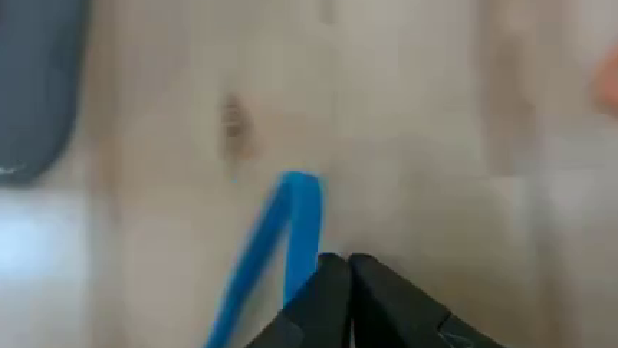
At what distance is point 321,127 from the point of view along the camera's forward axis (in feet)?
0.364

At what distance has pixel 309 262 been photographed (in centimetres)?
11.0

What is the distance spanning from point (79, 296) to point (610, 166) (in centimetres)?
13.5

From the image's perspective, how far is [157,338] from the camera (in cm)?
12.1

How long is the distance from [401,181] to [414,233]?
0.012 metres

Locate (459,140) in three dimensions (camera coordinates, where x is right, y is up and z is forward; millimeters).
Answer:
(33, 7, 102)

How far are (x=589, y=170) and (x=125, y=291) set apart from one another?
0.379ft

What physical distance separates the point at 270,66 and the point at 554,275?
80mm

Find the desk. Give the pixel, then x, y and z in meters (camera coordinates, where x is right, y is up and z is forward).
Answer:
(450, 117), at (0.031, 0.012, 0.103)

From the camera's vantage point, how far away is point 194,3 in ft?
0.413

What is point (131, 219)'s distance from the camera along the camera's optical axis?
0.125 m

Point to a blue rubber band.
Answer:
(272,259)

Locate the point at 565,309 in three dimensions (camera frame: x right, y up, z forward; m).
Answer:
(0.053, -0.028, 0.094)

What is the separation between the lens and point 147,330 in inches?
4.79

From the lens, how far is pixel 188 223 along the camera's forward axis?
4.73 inches

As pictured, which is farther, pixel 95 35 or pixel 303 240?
pixel 95 35

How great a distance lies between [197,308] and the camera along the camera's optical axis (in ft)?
0.387

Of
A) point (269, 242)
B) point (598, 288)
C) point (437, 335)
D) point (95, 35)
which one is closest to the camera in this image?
point (437, 335)
